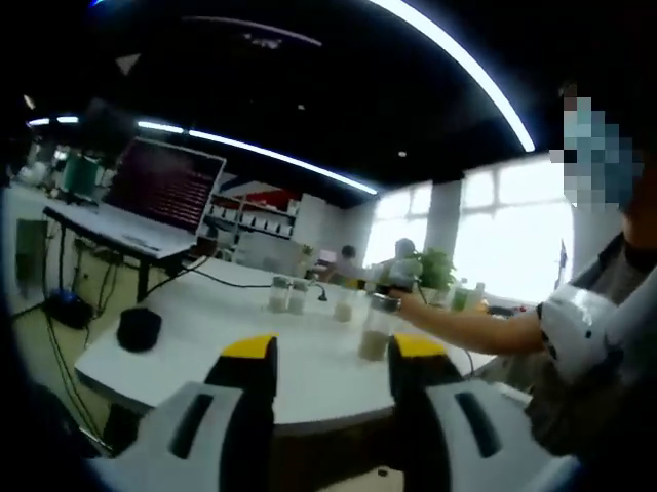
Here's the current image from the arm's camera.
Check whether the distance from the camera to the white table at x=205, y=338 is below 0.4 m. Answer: yes
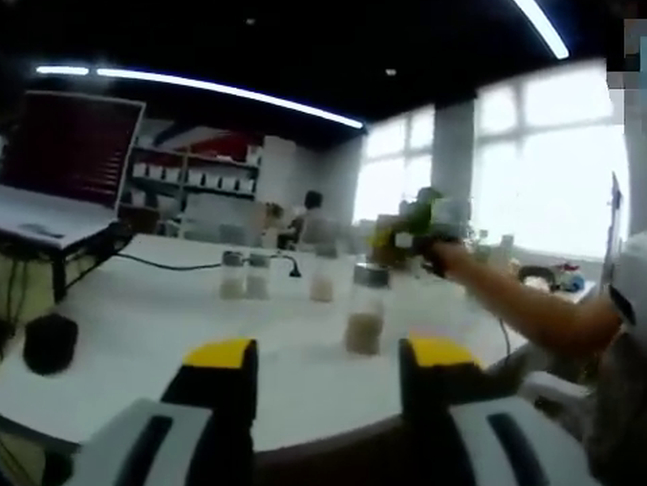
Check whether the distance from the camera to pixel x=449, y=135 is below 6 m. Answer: yes
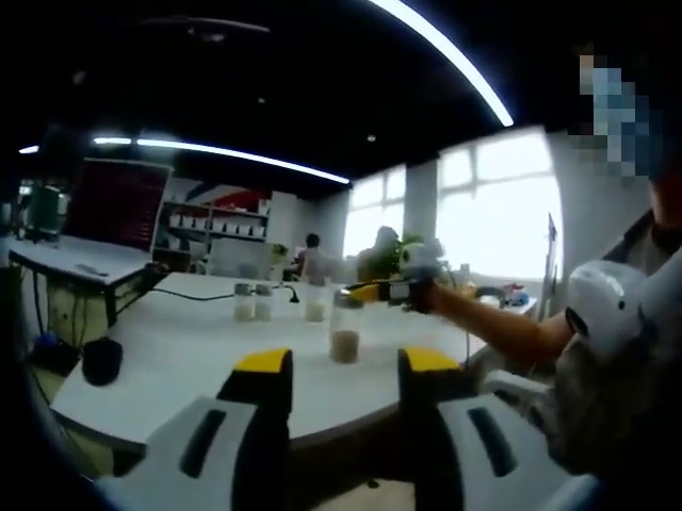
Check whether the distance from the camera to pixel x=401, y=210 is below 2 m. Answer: no
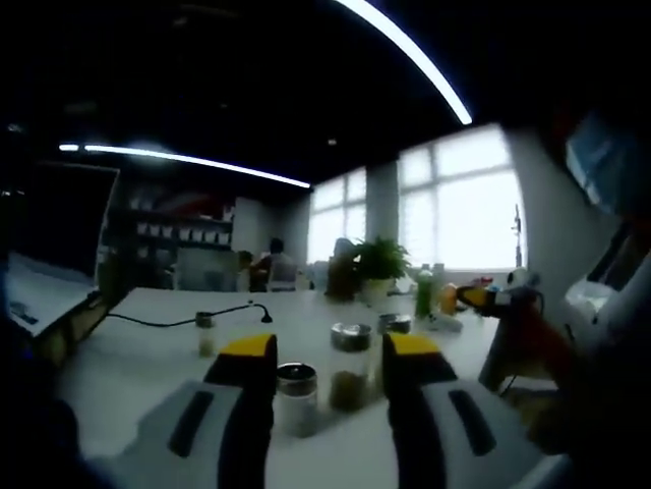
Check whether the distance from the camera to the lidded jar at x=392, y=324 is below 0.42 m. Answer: yes
